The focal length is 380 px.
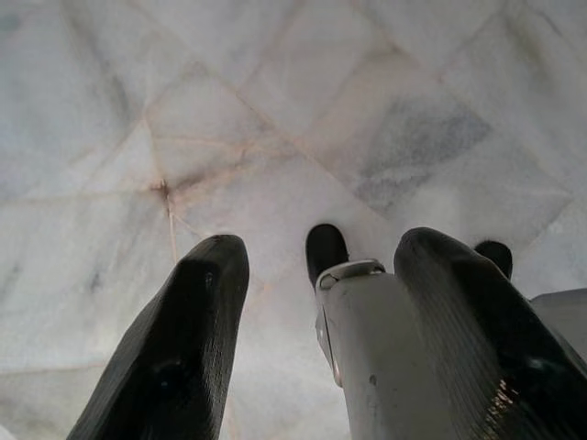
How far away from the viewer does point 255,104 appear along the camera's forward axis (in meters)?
0.672

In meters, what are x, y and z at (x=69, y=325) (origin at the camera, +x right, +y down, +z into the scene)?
(-0.421, 0.199, 0.683)

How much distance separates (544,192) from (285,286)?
1.580 feet

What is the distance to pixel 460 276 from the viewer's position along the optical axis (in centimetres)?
7.2

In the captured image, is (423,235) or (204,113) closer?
(423,235)

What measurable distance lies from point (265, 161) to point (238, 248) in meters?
0.584

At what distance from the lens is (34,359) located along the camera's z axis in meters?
0.684

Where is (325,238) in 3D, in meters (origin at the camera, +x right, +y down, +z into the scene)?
(0.048, 0.035, 0.638)

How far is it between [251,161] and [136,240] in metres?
0.256

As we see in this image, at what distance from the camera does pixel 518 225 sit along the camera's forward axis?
649mm

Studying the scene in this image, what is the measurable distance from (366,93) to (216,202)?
1.085 ft

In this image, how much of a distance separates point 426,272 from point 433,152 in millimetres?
620

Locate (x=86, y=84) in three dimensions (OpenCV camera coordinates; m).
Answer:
(-0.395, -0.251, 0.695)

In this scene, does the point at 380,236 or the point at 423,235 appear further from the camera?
the point at 380,236

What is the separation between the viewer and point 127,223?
68.1 cm

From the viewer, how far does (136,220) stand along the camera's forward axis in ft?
2.232

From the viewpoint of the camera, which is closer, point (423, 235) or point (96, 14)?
point (423, 235)

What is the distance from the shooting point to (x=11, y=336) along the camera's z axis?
2.259 ft

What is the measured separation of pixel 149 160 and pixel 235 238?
2.116ft

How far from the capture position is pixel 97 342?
67.8 centimetres

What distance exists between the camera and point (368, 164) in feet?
2.162
